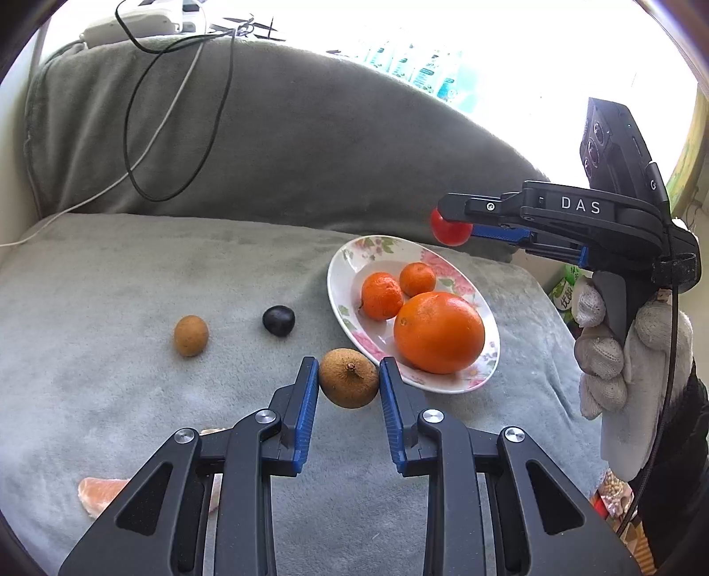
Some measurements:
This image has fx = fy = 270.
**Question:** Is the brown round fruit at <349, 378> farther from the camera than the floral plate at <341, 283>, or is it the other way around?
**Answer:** the floral plate

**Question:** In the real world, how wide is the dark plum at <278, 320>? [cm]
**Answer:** ~2.4 centimetres

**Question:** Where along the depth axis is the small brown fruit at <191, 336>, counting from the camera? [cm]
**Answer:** ~15.4 centimetres

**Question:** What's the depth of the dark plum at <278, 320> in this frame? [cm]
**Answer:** ~19.1 centimetres

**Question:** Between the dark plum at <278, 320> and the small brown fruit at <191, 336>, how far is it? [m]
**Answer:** ~0.064 metres

